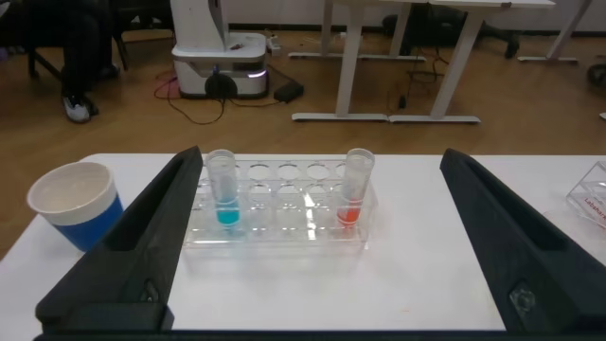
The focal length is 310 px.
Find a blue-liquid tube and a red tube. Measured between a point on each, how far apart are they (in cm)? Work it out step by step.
Blue-liquid tube: pixel (224, 189), depth ≈ 33.2 cm
Red tube: pixel (355, 188), depth ≈ 33.8 cm
Offset in the image plane ≈ 14.3 cm
Depth offset = 33.8 − 33.2 = 0.6 cm
Straight-line distance = √(offset in the image plane² + depth offset²) = √(14.3² + 0.6²) = 14.3 cm
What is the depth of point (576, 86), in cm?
239.4
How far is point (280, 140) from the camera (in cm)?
171.4
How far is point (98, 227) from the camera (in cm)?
32.8
